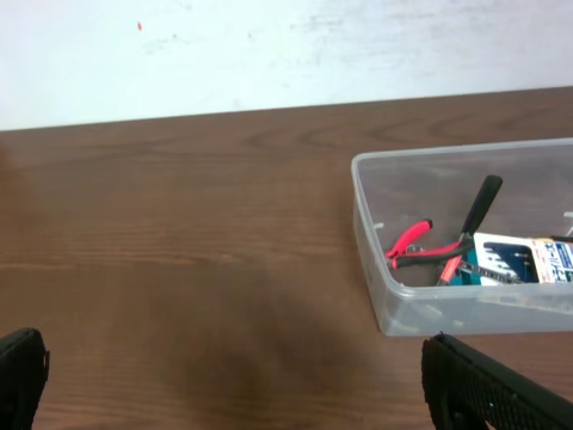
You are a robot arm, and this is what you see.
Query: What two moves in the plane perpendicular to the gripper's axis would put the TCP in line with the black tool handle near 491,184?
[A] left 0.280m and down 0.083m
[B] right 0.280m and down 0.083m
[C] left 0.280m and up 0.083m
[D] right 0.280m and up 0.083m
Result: [B] right 0.280m and down 0.083m
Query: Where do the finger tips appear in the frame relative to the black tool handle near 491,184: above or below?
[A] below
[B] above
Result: [A] below
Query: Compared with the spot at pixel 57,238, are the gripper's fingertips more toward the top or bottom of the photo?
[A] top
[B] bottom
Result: [B] bottom
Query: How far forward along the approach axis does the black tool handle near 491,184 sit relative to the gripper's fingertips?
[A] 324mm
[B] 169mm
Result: [A] 324mm
